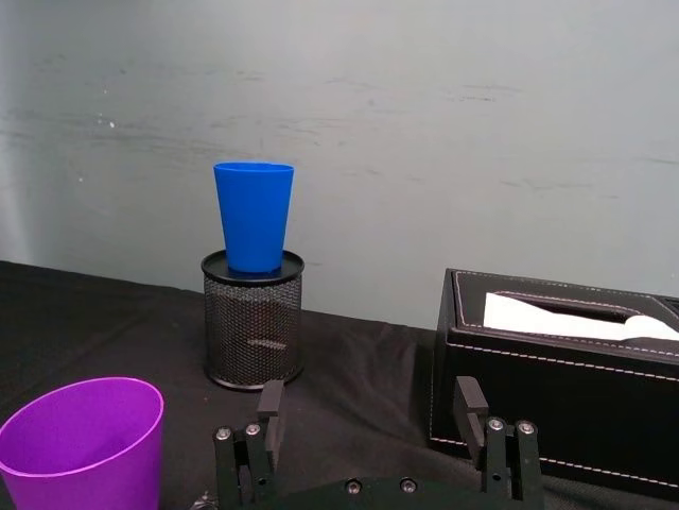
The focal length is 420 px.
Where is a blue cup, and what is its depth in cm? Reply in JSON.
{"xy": [253, 190], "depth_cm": 30.2}
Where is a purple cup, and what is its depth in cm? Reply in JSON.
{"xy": [81, 448], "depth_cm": 21.0}
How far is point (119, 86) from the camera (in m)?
0.765
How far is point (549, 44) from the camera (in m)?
0.615
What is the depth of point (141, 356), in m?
0.377
